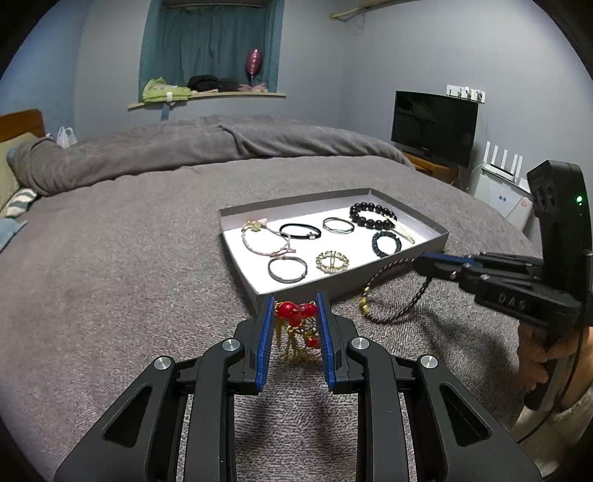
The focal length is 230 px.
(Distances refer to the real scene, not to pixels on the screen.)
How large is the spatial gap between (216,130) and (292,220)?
2.014ft

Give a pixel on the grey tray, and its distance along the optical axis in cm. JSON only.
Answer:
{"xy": [256, 293], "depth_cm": 17.3}

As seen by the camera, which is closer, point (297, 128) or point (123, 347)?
point (123, 347)

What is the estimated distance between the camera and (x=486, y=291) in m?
0.10

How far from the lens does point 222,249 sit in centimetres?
29.7

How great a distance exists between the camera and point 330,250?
0.978 feet

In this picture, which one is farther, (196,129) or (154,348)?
(196,129)

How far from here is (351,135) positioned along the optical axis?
873mm

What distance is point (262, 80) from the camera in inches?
82.93

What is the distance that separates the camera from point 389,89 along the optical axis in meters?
1.63

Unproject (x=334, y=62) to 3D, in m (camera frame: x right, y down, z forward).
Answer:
(0.442, -2.114, 2.005)

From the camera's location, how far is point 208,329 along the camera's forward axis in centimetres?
18.4

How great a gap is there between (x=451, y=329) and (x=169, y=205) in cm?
50.9

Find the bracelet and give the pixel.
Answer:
(393, 293)

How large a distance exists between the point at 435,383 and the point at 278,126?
0.93 metres

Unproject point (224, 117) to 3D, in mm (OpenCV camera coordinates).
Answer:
(-420, -736, 1124)

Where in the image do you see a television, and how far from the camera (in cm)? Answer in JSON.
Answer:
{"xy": [434, 126], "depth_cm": 120.6}

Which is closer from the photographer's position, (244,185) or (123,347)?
(123,347)

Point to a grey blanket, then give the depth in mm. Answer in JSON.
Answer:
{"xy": [111, 260], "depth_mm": 254}

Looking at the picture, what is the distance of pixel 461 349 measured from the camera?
6.55 inches
